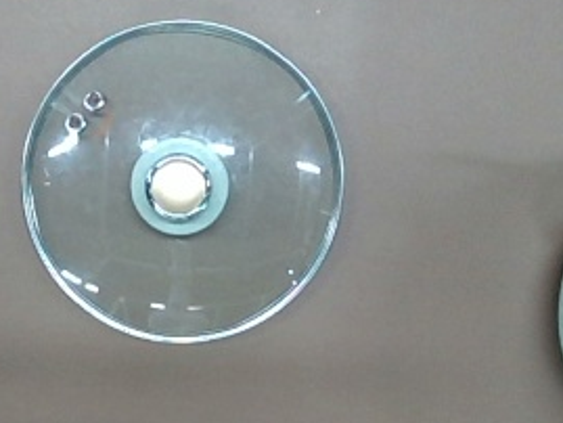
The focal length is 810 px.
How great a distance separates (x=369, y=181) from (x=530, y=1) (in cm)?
17.4

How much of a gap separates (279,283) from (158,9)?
0.22 metres

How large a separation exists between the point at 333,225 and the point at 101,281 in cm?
18.1

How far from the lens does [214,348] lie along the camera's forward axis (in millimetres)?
620

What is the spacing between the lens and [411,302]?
0.64m

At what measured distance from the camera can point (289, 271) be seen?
0.62m

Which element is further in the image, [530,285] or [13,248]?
[530,285]

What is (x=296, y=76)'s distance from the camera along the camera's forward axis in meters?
0.61

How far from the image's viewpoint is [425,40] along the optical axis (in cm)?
62.8

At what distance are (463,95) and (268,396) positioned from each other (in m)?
0.27

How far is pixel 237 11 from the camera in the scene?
24.02 inches

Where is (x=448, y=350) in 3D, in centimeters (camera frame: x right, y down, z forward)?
(12.8, 10.8, 64.2)

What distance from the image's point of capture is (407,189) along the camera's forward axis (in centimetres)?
63.2

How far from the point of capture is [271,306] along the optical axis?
62.1 cm

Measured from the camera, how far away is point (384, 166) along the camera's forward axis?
629 millimetres

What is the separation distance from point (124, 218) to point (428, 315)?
24.4 cm

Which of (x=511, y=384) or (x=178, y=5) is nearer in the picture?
(x=178, y=5)

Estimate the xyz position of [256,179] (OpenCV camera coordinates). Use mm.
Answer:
(-20, -24, 618)

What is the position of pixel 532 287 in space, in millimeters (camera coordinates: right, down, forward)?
(190, 60, 647)

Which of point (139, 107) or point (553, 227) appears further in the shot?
point (553, 227)

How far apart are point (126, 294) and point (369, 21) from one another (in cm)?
27.1
